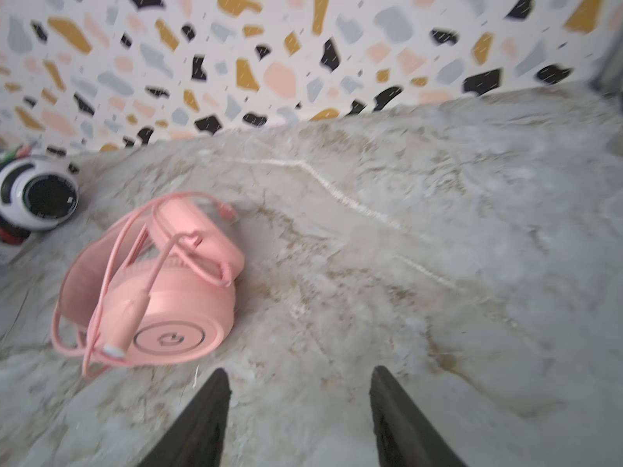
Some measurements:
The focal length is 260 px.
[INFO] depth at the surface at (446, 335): 226 mm
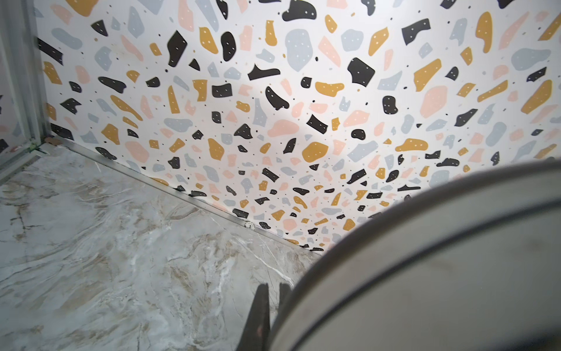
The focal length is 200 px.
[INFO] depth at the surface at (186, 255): 500 mm
